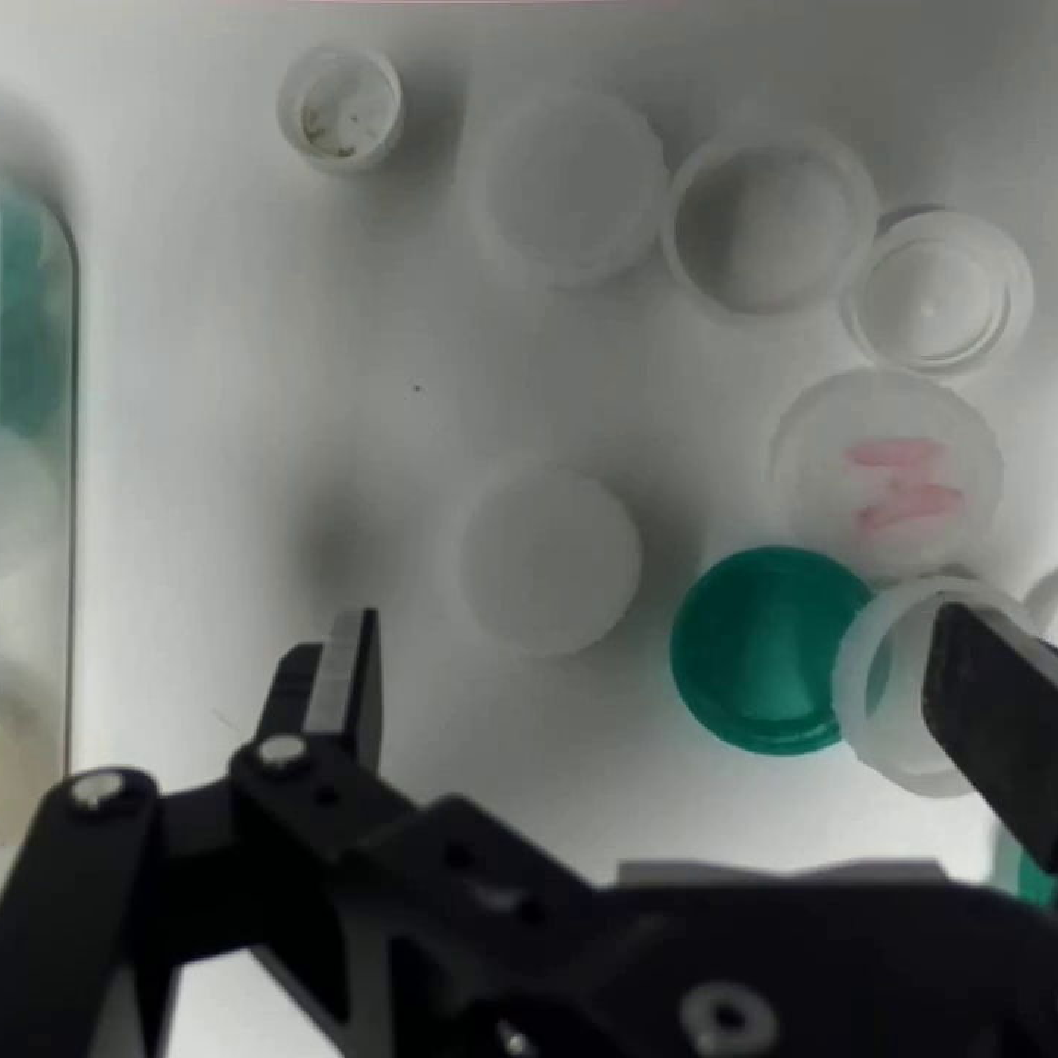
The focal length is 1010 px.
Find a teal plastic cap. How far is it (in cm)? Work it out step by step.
Pixel: (764, 614)
Edge pixels: (742, 746), (785, 548)
Span in pixels = √((785 − 742)² + (746 − 548)²) = 203 px
Actual span ≈ 4.0 cm
Depth = focal length × actual span ÷ span in pixels = 1010 × 4.0 ÷ 203 = 19.9 cm
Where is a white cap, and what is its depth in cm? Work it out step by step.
Pixel: (550, 556)
Edge pixels: (506, 646), (590, 479)
Span in pixels = √((590 − 506)² + (646 − 479)²) = 187 px
Actual span ≈ 3.8 cm
Depth = focal length × actual span ÷ span in pixels = 1010 × 3.8 ÷ 187 = 20.5 cm
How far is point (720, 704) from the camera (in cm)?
19.9
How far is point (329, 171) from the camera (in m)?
0.22
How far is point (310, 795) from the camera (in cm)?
10.7
